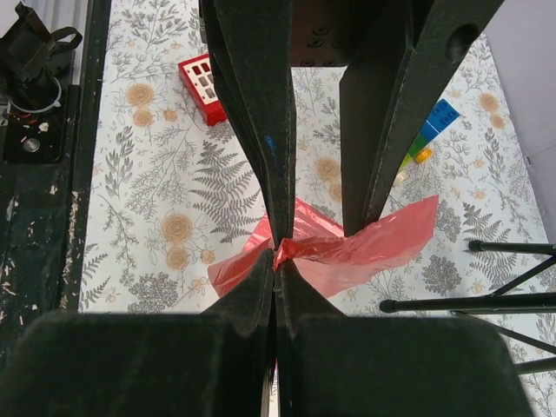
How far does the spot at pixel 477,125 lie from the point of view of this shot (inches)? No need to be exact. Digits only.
24
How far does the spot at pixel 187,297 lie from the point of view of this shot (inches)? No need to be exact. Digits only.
17
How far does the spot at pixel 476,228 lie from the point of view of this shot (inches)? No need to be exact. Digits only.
21
